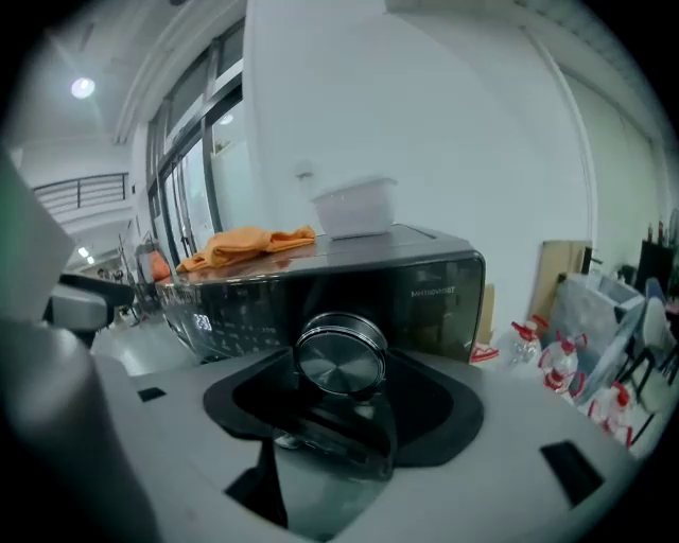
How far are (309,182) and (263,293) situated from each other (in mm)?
904

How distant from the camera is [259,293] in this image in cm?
12.0

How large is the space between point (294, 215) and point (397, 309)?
966 millimetres

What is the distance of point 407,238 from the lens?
0.153 meters

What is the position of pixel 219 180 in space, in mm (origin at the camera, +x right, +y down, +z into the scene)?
(-1322, -999, 1401)

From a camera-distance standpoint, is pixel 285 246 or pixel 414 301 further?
pixel 285 246

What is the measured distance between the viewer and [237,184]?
1333mm

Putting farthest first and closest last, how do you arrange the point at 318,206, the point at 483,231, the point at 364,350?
the point at 483,231 → the point at 318,206 → the point at 364,350

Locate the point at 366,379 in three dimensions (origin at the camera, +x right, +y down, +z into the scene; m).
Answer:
(0.019, 0.071, 0.093)

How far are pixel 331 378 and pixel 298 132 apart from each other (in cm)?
113.4

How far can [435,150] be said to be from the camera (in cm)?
60.7

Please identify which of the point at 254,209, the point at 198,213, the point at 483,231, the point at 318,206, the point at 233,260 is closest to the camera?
the point at 233,260

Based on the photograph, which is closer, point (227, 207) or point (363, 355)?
point (363, 355)

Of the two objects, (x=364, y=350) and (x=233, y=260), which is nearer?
(x=364, y=350)

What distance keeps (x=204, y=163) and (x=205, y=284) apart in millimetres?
2207

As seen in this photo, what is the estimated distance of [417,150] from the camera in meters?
0.634

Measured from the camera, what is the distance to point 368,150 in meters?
0.702

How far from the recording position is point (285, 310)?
11.7 centimetres

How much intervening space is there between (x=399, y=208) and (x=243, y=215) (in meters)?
1.436

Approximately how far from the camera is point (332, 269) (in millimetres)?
104

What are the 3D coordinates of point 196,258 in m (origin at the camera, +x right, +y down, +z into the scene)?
(-0.344, -0.030, 0.316)

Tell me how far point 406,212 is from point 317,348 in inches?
32.52

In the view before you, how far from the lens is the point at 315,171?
81.5cm
